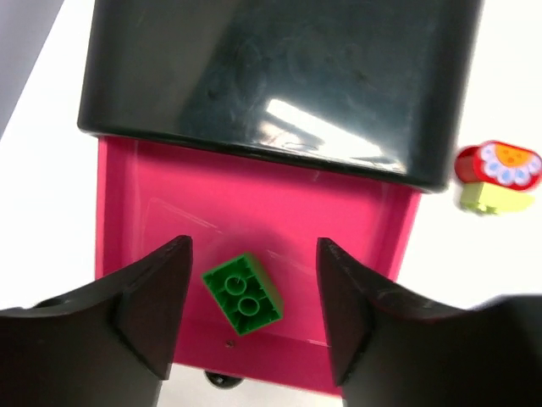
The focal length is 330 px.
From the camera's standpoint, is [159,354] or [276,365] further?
[276,365]

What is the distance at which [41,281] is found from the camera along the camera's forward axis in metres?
0.352

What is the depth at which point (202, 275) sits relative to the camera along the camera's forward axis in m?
0.214

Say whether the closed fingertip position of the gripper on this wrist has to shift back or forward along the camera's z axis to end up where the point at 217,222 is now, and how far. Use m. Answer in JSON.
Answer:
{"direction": "forward", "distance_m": 0.066}

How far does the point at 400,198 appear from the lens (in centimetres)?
17.8

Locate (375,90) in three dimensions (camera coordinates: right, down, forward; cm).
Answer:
(5.0, -5.2, 14.8)

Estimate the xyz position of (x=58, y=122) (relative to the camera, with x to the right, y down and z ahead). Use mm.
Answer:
(-215, -88, 344)

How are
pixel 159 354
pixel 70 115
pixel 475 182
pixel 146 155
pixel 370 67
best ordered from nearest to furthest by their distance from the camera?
1. pixel 159 354
2. pixel 370 67
3. pixel 146 155
4. pixel 475 182
5. pixel 70 115

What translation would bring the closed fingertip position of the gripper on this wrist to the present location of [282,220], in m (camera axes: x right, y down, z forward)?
(0.017, -0.008, 0.061)

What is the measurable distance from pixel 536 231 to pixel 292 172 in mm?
282

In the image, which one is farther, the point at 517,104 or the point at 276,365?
the point at 517,104

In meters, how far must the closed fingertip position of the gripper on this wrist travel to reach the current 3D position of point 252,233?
0.066

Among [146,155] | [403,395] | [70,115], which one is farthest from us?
[70,115]

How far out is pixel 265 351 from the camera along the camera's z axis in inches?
8.70

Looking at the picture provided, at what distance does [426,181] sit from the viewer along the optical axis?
153mm

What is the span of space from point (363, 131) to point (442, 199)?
22.2cm

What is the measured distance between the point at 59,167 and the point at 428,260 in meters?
0.390

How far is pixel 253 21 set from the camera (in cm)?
14.8

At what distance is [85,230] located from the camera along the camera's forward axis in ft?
1.138

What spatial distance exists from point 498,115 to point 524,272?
0.157m

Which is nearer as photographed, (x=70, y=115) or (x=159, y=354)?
(x=159, y=354)

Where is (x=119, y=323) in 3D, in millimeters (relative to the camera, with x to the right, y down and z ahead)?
(-35, 28, 79)

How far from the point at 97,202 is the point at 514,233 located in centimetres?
36.8

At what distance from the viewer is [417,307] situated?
0.071 m

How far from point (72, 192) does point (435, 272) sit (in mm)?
381

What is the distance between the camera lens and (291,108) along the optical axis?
15.0 centimetres

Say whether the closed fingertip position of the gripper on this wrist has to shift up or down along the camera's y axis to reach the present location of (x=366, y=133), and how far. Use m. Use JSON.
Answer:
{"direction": "up", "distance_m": 0.050}
